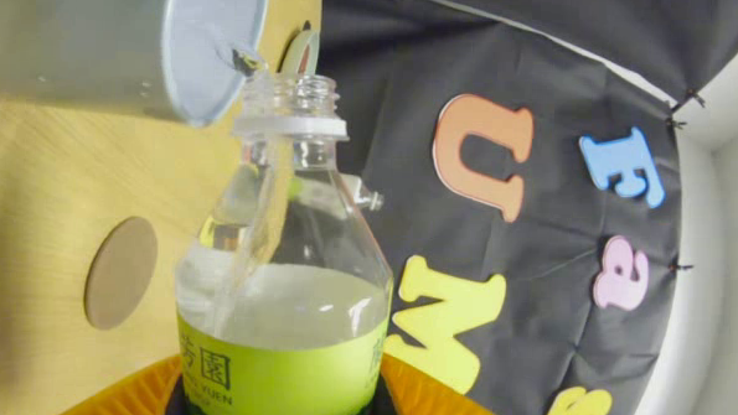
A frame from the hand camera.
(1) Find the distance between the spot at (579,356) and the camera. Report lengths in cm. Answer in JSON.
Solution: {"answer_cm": 92.6}
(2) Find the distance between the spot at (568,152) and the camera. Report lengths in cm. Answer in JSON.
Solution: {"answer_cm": 100.3}
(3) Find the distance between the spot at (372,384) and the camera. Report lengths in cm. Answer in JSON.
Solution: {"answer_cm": 11.1}
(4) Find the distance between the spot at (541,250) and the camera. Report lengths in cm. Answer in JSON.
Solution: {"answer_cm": 94.1}
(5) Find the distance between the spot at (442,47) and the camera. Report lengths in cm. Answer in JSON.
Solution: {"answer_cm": 94.5}
